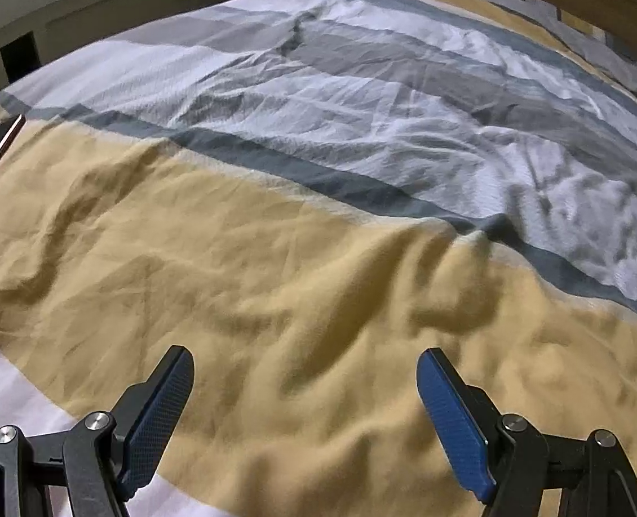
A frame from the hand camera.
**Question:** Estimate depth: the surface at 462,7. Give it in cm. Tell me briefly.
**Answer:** 92.8cm, roughly.

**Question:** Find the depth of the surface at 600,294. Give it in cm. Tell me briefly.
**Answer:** 18.4cm from the camera.

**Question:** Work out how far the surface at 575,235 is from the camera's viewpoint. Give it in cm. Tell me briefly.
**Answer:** About 21.6cm.

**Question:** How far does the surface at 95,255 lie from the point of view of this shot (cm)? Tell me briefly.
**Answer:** Roughly 16.8cm.

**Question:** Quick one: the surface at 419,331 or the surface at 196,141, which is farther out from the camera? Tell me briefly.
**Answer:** The surface at 196,141 is deeper.

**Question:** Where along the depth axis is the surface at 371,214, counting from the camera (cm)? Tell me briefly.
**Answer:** It's about 20.1cm away.

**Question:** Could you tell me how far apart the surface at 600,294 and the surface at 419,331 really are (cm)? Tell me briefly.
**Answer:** It's about 15.3cm.

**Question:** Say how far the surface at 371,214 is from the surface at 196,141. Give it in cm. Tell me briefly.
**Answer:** I'd say 13.6cm.

